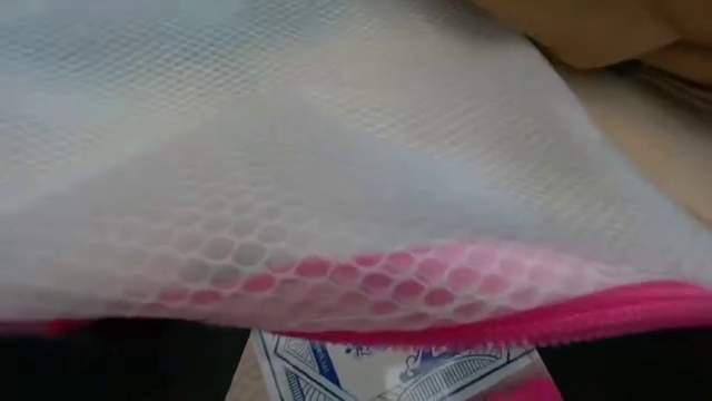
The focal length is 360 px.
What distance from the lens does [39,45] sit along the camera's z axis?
0.135 meters

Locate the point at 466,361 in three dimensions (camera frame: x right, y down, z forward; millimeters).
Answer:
(38, 54, 120)

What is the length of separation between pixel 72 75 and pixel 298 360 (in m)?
0.133

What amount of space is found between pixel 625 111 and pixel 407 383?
0.169 metres

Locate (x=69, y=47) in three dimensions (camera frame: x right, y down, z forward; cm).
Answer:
(-10.9, -5.8, 13.7)

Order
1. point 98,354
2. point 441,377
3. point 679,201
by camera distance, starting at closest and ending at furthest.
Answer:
point 98,354, point 441,377, point 679,201

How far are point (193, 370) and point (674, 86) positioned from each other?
0.794 feet

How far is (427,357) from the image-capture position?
120mm

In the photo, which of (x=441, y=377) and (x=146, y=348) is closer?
(x=146, y=348)

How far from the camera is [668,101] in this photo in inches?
7.24

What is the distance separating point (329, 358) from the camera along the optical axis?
0.117 metres

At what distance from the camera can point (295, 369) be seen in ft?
0.376

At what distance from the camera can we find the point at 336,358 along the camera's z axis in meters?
0.117

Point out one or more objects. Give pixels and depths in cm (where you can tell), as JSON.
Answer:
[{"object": "pink zip", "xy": [579, 318]}, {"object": "printed card-like packet", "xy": [389, 373], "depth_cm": 11.7}]

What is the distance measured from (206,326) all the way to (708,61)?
0.747ft

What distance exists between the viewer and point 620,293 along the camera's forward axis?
74 millimetres

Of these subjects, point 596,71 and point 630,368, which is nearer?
point 630,368

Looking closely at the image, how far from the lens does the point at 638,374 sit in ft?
0.210
